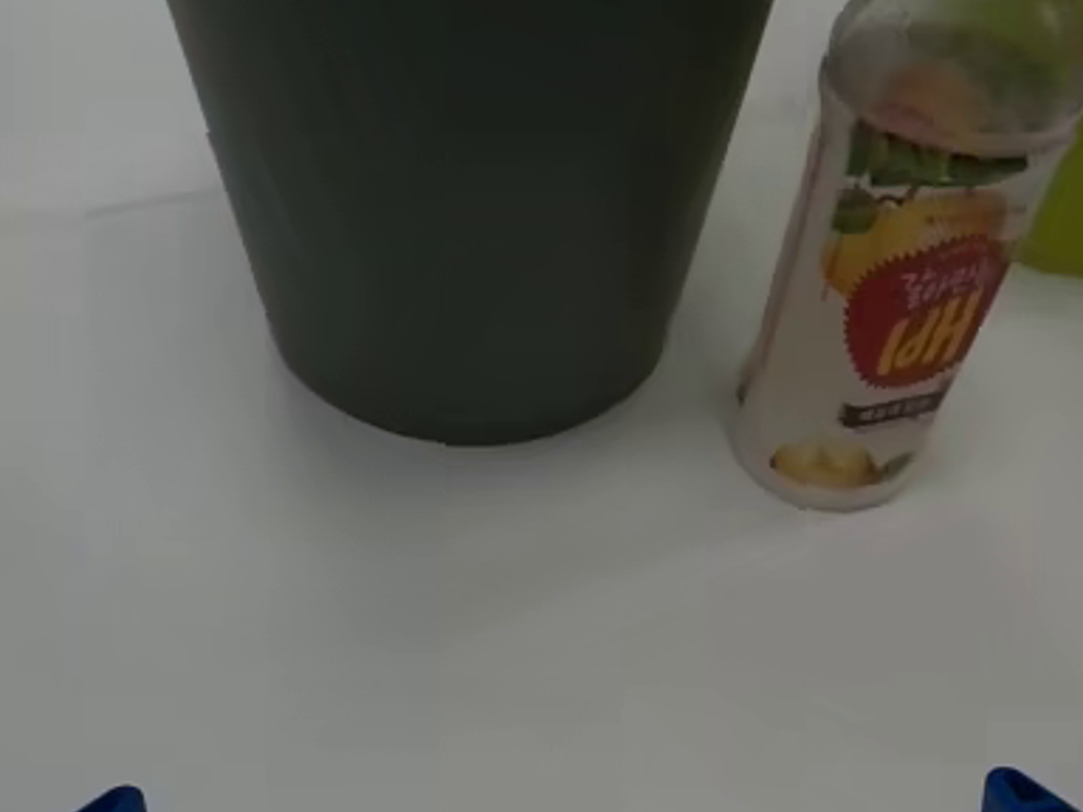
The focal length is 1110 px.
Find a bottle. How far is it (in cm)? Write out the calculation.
Position in the image: (946, 108)
Edges: (821, 110), (1047, 180)
Span in the image = sqrt((1047 - 821)^2 + (180 - 110)^2) = 237 px
Real span: about 6.2 cm
Depth = focal length * real span / span in the image = 1110 * 6.2 / 237 = 29.0 cm
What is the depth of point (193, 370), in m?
0.411
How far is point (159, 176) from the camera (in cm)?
48.3
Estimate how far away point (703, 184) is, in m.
0.350
